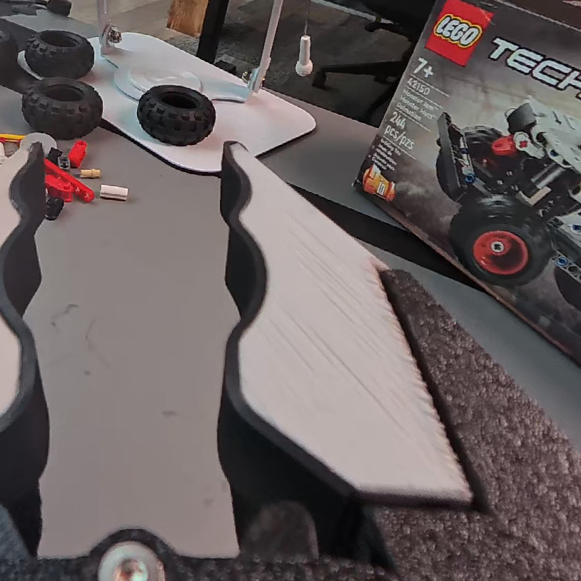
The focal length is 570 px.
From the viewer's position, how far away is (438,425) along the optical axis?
8.0 centimetres

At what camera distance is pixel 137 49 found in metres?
0.499

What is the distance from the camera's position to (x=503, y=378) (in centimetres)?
8.8

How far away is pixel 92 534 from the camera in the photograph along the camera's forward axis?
19.3 cm

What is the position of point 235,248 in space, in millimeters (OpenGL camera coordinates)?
(-11, 8, -106)

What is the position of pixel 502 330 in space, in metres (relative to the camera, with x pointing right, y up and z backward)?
(0.103, -0.016, -0.350)

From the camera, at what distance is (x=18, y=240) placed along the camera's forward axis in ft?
0.300

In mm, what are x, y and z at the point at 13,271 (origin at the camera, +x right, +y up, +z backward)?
(-47, 3, -89)

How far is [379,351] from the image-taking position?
8.7 cm

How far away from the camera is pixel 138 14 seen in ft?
8.486

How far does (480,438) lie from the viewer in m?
0.080

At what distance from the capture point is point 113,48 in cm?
47.2
